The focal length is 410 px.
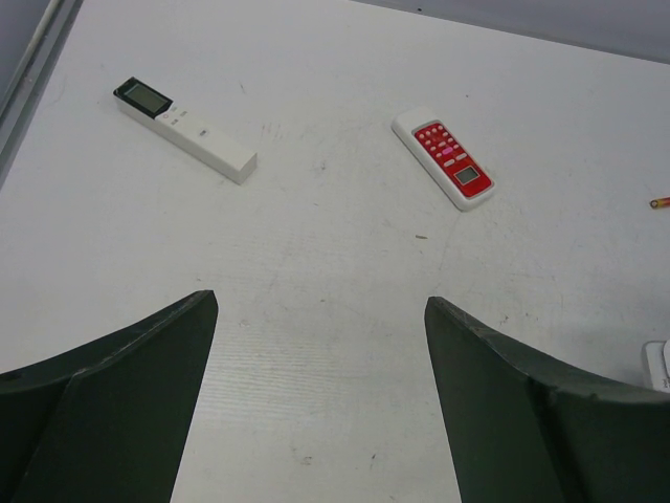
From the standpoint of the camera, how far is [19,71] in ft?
1.379

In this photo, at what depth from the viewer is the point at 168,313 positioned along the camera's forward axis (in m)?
0.118

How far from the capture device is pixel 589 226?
46.3 centimetres

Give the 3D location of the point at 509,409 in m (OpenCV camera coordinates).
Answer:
(0.033, 0.029, 0.077)

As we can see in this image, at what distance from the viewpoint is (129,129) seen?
40.7 cm

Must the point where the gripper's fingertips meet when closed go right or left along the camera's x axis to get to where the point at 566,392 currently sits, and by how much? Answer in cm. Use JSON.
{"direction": "right", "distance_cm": 4.1}

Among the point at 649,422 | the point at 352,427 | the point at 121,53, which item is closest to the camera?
the point at 649,422

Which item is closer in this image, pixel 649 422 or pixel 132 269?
pixel 649 422

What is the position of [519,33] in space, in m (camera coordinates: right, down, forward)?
(0.281, -0.335, 0.612)

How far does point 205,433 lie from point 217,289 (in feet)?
0.378

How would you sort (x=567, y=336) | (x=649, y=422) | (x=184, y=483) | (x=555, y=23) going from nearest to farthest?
1. (x=649, y=422)
2. (x=184, y=483)
3. (x=567, y=336)
4. (x=555, y=23)

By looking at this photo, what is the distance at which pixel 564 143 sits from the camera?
1.681 feet

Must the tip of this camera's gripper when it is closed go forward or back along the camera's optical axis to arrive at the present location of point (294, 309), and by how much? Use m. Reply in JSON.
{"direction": "forward", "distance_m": 0.213}

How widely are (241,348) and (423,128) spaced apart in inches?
12.00

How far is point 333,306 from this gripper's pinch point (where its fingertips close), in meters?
0.222

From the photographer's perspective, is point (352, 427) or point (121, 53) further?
point (121, 53)

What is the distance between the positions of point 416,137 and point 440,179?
0.178ft

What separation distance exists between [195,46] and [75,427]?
494 millimetres

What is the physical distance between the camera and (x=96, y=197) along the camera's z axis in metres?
0.372

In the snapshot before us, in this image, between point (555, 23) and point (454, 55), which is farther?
point (555, 23)

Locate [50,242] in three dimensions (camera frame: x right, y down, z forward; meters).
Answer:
(-0.241, -0.012, 0.348)

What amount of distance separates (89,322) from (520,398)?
343 millimetres

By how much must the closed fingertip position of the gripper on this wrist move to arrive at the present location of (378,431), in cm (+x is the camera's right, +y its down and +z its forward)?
(4.2, 12.5, 18.3)

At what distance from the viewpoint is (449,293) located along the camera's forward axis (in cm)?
39.6

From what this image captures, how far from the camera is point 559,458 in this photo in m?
0.061

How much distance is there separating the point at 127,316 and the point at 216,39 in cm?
33.9

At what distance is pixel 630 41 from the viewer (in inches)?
24.74
